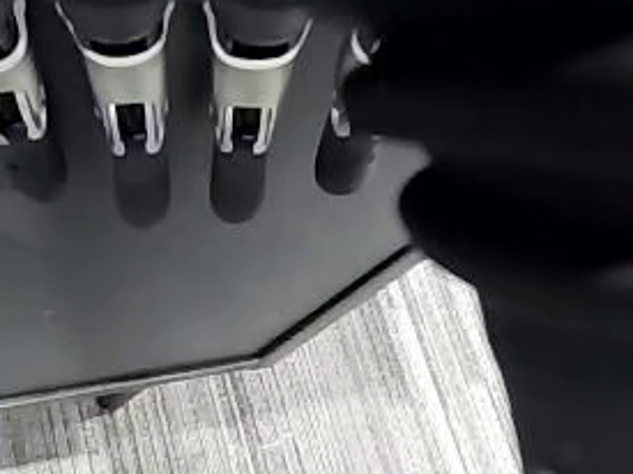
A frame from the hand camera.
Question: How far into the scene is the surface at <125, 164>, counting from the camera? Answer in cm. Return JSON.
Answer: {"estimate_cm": 14.3}

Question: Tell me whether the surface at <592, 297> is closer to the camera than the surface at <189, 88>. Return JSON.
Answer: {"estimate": true}

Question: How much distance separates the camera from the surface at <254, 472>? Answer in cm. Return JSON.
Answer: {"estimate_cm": 64.5}

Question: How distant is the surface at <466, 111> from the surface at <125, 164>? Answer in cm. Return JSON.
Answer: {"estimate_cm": 9.3}

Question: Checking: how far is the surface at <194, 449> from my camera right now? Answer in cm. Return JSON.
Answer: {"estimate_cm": 63.0}

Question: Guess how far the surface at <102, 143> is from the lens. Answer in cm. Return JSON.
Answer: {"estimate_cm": 16.2}

